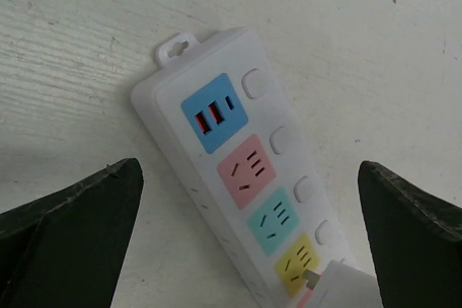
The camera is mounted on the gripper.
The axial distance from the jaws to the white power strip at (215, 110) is 6 cm.
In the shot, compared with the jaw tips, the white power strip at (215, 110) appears higher.
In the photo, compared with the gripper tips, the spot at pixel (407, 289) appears lower.
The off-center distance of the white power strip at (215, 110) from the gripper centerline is 2 cm to the left.
